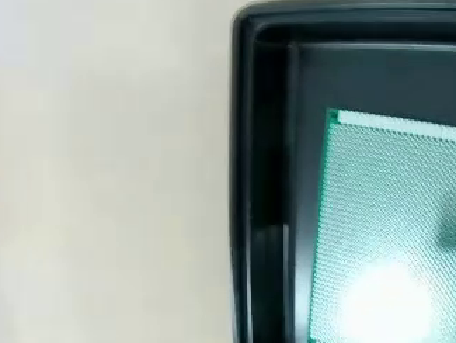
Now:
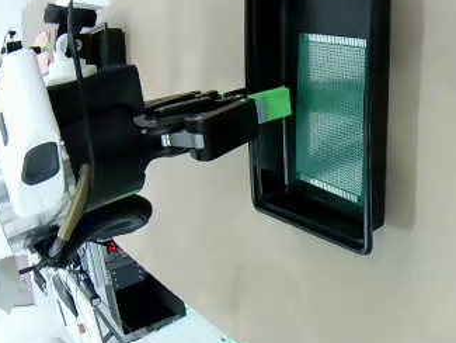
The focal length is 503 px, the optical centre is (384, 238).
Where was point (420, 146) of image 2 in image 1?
out of view
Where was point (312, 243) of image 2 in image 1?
out of view
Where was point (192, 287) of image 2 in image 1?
out of view
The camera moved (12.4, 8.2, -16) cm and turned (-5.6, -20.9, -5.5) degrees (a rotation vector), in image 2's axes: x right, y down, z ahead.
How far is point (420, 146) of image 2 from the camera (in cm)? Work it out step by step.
In image 1: out of view, so can't triangulate
Depth by eye ≈ 31.9 cm
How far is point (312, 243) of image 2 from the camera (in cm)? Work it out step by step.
In image 1: out of view, so can't triangulate
Depth by eye ≈ 42.8 cm
